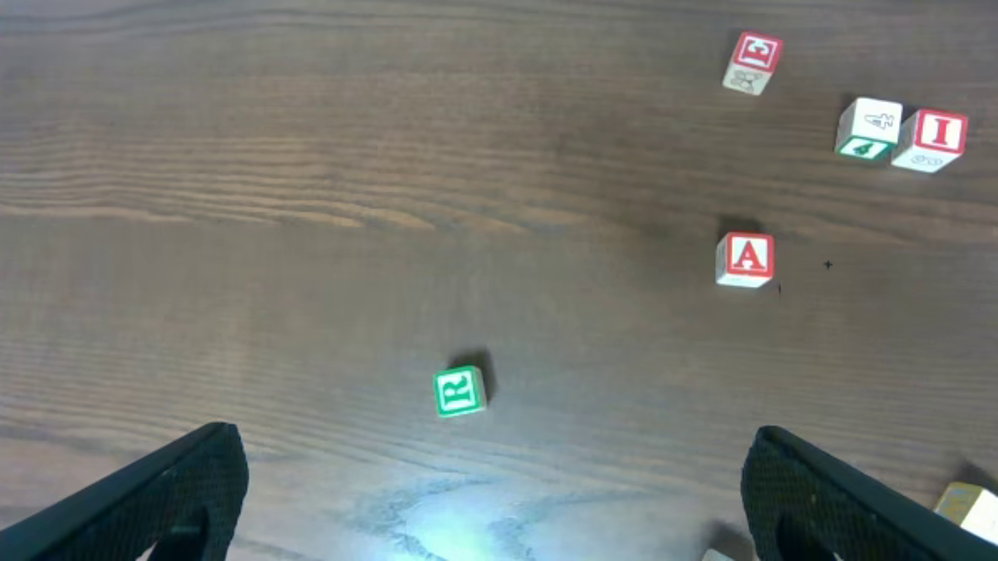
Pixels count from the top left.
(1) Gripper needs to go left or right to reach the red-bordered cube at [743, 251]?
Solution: right
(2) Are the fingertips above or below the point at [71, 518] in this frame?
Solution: above
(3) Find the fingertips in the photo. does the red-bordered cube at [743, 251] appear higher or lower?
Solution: higher
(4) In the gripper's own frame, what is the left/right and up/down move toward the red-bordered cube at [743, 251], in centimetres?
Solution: right by 17.0 cm; down by 8.2 cm
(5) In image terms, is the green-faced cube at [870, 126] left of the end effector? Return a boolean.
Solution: false
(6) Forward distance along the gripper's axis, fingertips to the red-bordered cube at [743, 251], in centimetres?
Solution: about 25.9 cm
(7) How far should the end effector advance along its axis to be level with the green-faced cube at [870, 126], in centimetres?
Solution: about 30.5 cm
